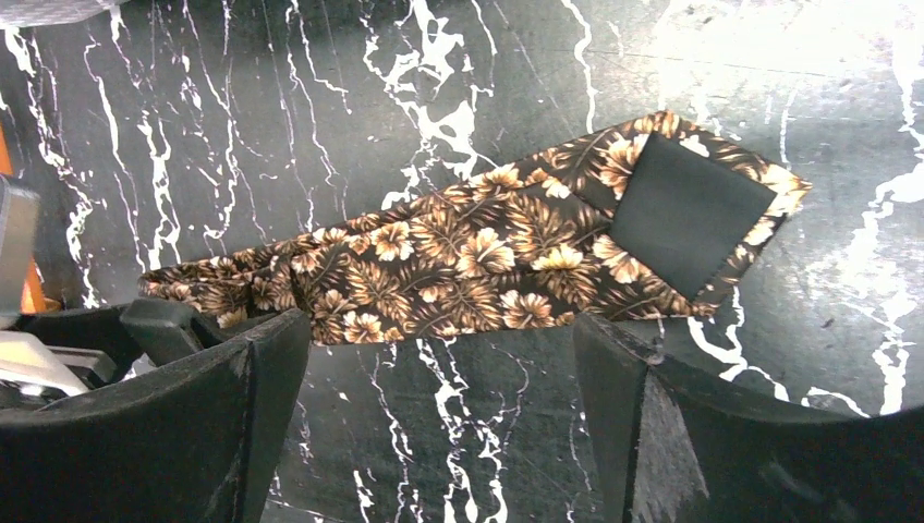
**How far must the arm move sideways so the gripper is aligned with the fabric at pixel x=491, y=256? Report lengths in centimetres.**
Just about 2 cm to the right.

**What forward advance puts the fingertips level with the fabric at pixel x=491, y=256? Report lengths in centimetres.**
Something like 5 cm.

